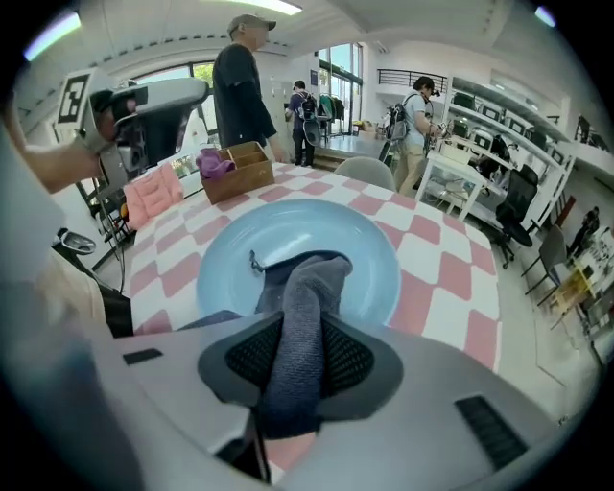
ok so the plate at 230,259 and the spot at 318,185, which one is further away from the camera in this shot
the spot at 318,185

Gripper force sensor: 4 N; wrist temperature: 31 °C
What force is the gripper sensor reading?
The gripper force sensor reads 4 N.

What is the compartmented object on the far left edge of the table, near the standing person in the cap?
A brown box with dividers

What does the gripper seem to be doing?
Handling a piece of dark fabric

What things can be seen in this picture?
A gripper, a blue plate, dark fabric, a checkered tablecloth, a divided brown box, chairs, shelves and several people are in view.

